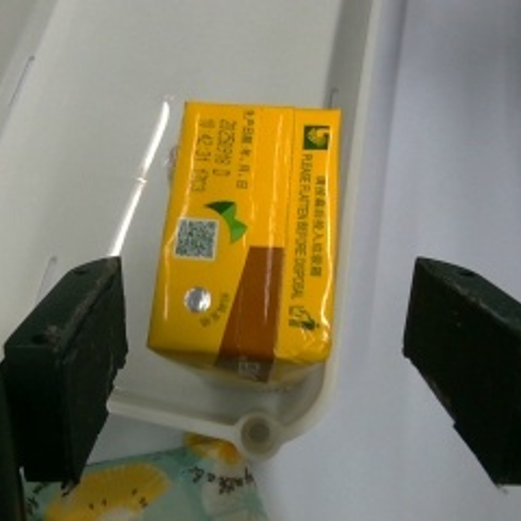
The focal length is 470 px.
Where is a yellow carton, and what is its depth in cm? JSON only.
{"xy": [244, 305], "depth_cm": 10.5}
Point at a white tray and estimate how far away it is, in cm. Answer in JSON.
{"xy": [1, 207], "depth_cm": 24.2}
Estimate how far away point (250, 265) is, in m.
0.107
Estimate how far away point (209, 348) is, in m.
0.103
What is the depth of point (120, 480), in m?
0.168
